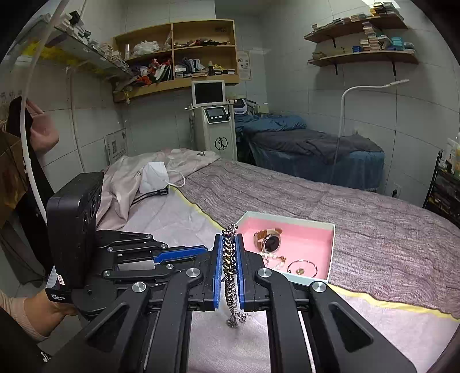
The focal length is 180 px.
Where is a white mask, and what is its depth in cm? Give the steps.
Position in the image: (154, 178)
Endpoints: (157, 161), (162, 189)
Apparent size = √((162 - 157)² + (189 - 161)²) = 28 px
Physical size ≈ 9.6 cm
Depth = focal length × physical size / apparent size = 180 × 9.6 / 28 = 61.7 cm
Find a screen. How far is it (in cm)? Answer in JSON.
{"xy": [217, 112], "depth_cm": 160.1}
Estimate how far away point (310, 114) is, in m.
1.82
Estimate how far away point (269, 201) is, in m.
0.51
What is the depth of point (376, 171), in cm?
86.9
